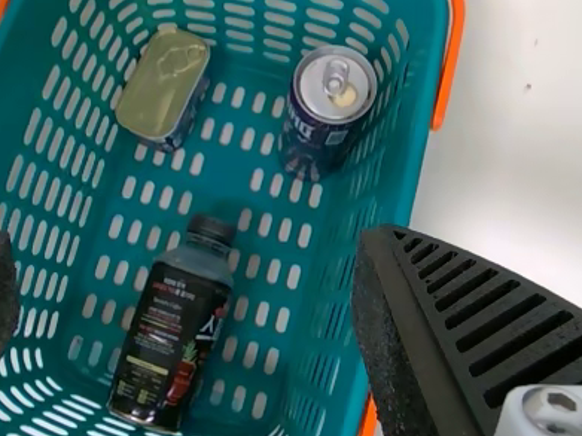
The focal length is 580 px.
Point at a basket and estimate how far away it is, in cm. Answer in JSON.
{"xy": [426, 33], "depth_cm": 34.6}
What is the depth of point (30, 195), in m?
0.410
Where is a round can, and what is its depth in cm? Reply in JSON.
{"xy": [326, 107], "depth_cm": 37.3}
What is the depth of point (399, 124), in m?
0.352
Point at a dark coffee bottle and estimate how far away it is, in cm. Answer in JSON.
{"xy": [165, 338], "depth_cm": 42.5}
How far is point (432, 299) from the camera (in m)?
0.094
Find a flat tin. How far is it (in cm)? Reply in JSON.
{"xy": [165, 85], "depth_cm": 49.4}
